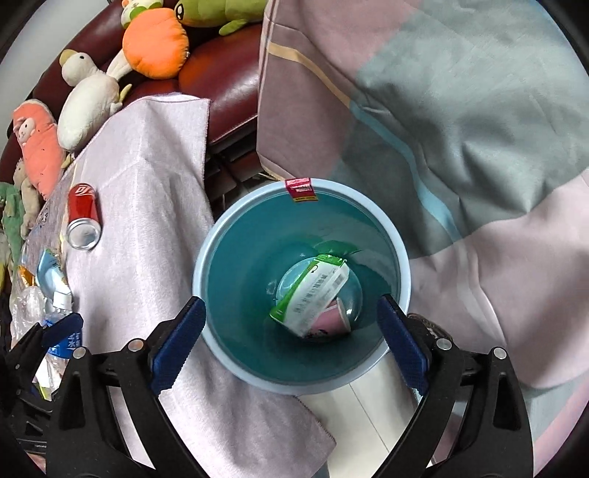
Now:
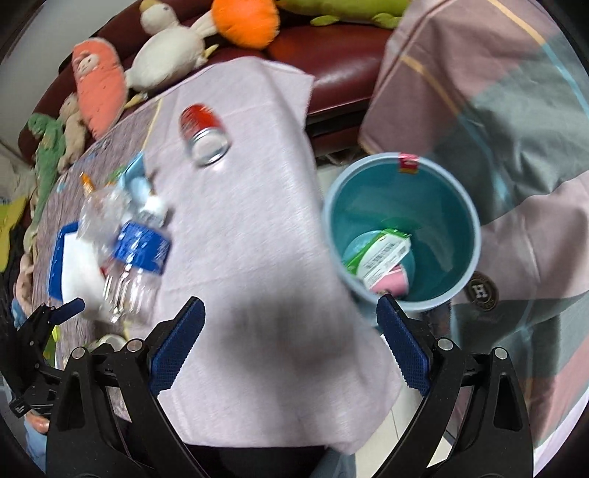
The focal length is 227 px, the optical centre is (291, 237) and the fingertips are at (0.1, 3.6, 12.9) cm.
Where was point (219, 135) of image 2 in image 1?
[88, 222]
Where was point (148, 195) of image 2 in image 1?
[58, 285]
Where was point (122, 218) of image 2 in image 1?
[42, 314]
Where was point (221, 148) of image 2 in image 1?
[94, 233]
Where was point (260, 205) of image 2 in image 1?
[121, 295]
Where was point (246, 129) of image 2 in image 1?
[114, 202]
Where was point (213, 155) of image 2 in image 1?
[89, 241]
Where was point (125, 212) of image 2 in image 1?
[43, 308]
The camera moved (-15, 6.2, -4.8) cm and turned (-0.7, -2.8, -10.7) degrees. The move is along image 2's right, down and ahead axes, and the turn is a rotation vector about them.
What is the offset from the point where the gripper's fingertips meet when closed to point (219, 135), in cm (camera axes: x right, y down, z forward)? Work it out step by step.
In image 1: (88, 222)
Lens distortion: too large to triangulate
Depth ≈ 25.6 cm
Right of the camera ≈ -9.1 cm
Down from the camera ≈ -12.9 cm
Offset = (right, down, depth) - fingertips = (-9.1, -12.9, 25.6) - (0.1, 3.6, 12.9) = (-9.2, -16.5, 12.7) cm
Between the fingers? no
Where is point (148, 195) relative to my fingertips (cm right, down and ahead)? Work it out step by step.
In image 1: (58, 285)
Lens distortion: too large to triangulate
Depth ≈ 27.3 cm
Right of the camera ≈ -20.4 cm
Down from the camera ≈ -6.0 cm
Offset = (right, down, depth) - fingertips = (-20.4, -6.0, 27.3) - (0.1, 3.6, 12.9) = (-20.5, -9.6, 14.4) cm
Between the fingers? no
